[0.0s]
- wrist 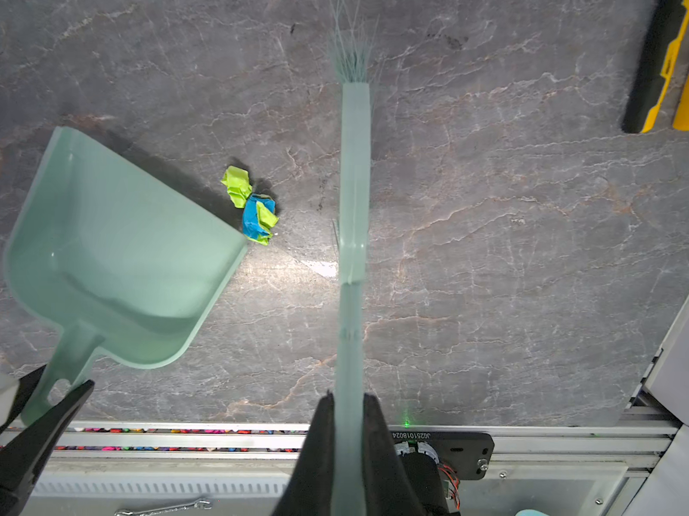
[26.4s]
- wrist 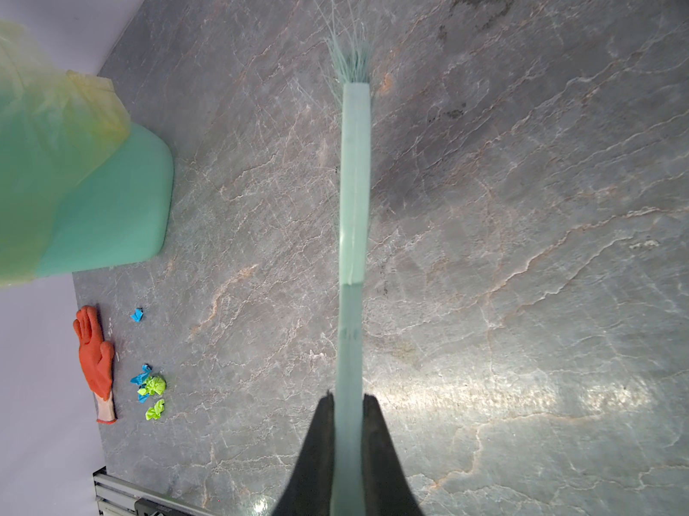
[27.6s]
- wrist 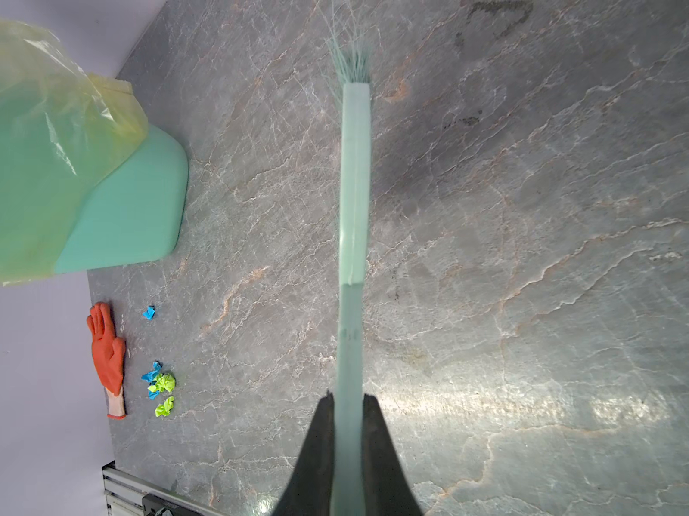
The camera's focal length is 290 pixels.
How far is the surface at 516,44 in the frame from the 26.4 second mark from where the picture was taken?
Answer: around 190 mm
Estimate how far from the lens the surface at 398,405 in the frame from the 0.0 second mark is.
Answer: around 330 mm
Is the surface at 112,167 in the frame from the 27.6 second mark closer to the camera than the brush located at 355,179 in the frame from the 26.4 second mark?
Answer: no
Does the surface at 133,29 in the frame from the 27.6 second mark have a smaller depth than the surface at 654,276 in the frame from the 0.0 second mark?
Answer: no
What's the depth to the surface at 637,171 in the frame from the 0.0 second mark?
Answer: around 229 mm
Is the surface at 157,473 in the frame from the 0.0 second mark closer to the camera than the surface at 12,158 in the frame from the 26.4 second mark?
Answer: no
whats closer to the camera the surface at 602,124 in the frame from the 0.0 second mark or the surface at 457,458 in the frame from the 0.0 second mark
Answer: the surface at 602,124 in the frame from the 0.0 second mark
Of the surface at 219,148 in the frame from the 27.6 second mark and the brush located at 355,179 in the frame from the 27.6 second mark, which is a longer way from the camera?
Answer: the surface at 219,148 in the frame from the 27.6 second mark
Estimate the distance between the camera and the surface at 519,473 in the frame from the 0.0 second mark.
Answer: around 378 mm
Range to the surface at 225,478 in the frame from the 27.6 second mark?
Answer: around 420 mm
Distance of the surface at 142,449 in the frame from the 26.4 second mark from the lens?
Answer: around 539 mm
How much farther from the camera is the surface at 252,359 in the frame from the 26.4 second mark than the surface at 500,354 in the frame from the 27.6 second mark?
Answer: 142 mm
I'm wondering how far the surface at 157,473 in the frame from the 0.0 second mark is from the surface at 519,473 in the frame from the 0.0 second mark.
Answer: around 458 mm
